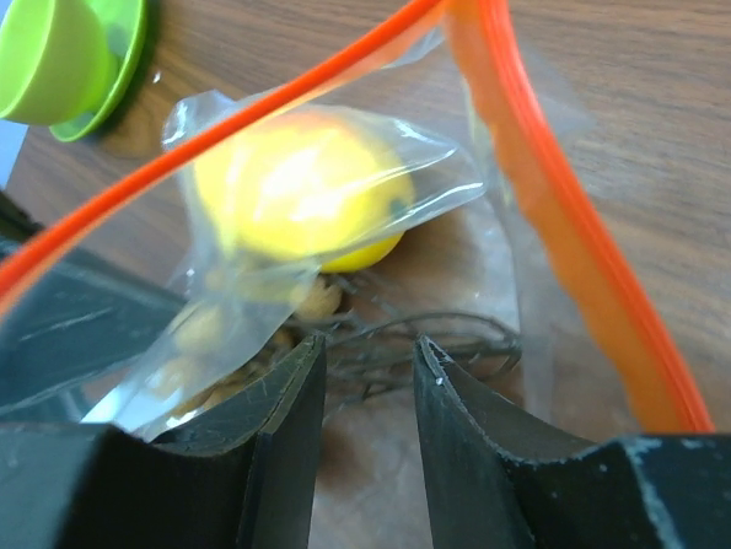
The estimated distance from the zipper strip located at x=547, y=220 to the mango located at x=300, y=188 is 8.4 cm.
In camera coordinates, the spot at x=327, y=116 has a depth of 17.8 cm.
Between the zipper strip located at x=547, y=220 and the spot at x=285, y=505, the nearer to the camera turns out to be the spot at x=285, y=505.
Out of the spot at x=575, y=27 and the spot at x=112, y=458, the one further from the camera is the spot at x=575, y=27.
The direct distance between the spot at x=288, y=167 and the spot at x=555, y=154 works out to 9.1 cm.
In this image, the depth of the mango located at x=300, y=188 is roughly 16.4 cm.
